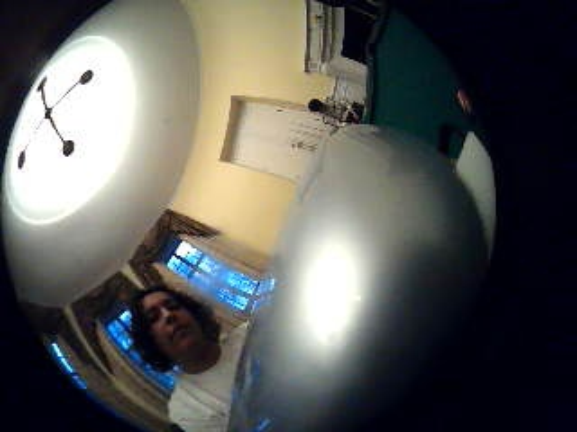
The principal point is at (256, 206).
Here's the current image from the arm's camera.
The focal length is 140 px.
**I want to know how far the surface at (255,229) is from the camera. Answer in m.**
2.72 m

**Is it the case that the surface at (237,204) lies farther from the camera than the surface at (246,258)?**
yep

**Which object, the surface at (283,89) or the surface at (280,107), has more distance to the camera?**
the surface at (280,107)

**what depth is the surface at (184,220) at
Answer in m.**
2.83 m

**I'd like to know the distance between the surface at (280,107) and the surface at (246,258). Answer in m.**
3.37 m

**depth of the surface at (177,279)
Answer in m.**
2.17 m

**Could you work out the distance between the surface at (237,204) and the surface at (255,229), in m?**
0.65 m

